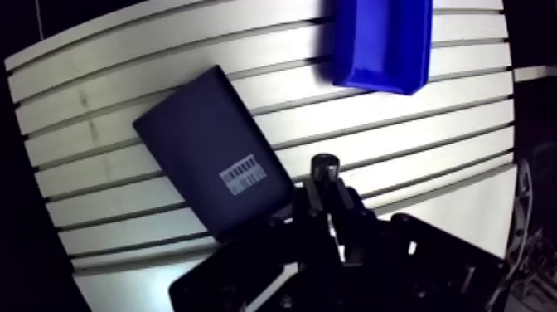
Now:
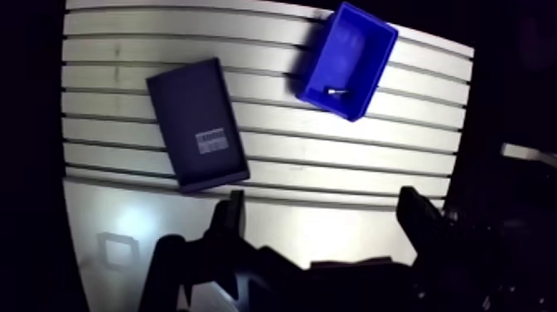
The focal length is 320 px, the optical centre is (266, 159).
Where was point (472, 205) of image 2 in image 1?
hidden
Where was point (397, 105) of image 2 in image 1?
[444, 60]
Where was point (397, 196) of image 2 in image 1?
[469, 165]
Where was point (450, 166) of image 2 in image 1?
[510, 112]
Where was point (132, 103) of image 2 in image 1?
[124, 159]
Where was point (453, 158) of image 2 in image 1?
[511, 101]
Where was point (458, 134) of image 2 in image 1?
[509, 73]
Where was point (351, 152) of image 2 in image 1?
[412, 132]
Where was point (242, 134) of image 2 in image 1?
[278, 153]
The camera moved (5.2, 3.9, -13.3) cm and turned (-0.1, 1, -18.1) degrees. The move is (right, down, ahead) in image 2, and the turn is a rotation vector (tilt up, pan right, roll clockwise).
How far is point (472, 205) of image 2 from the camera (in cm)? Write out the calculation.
Match in image 1: hidden, so can't triangulate
Depth ~ 168.4 cm
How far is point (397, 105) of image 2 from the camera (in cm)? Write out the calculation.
Match in image 1: (444, 60)
Lens distortion: too large to triangulate
Depth ~ 54.5 cm
